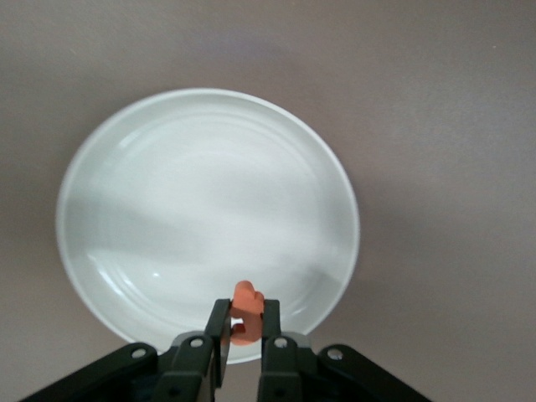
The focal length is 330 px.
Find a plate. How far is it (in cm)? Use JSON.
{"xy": [202, 190], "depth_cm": 22.6}
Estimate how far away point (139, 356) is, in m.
0.108
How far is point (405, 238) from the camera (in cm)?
24.8
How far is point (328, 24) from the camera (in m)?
0.205
